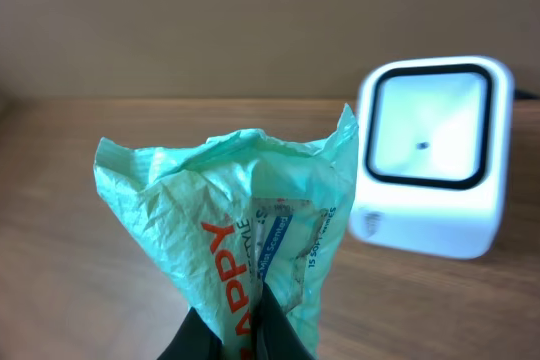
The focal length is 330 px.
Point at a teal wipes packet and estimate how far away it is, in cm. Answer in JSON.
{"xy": [231, 234], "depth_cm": 7.1}
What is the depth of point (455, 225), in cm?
20.4
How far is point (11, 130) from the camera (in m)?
0.650
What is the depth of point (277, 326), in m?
0.067
